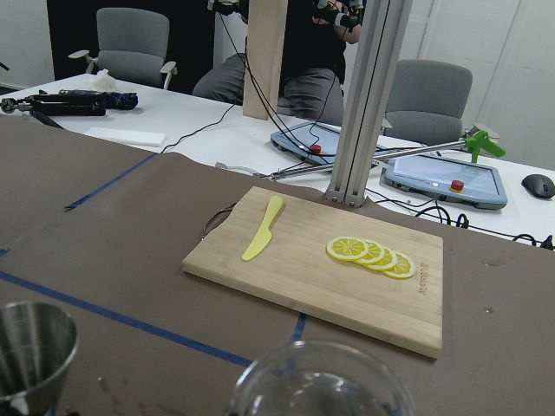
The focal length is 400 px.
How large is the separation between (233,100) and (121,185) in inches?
37.42

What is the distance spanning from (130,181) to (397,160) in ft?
2.374

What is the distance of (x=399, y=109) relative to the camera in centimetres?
205.5

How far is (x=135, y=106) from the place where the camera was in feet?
4.382

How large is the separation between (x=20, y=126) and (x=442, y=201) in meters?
0.992

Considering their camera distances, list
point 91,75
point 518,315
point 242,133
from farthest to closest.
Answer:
point 91,75
point 242,133
point 518,315

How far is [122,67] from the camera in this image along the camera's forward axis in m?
2.493

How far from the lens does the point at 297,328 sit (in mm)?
470

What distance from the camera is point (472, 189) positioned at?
1.011 m

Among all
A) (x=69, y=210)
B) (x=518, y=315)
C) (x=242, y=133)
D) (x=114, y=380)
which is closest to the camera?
(x=114, y=380)

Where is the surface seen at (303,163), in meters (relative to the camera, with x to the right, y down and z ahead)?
(0.068, -0.120, 1.110)

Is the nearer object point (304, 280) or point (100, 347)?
point (100, 347)

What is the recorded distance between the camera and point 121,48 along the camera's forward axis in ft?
8.222

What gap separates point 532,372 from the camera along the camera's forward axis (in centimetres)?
45.2

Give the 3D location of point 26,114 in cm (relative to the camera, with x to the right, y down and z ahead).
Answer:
(-73.2, -26.7, 116.2)

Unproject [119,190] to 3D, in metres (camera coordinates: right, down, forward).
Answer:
(-0.275, -0.028, 0.691)

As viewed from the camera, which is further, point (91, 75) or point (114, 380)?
point (91, 75)

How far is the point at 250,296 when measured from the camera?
50.6cm

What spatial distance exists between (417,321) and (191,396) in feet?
0.884

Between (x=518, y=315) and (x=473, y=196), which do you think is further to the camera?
(x=473, y=196)

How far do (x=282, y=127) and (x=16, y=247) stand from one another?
0.927 meters

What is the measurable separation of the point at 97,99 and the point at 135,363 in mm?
1052

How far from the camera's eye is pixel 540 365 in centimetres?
46.1
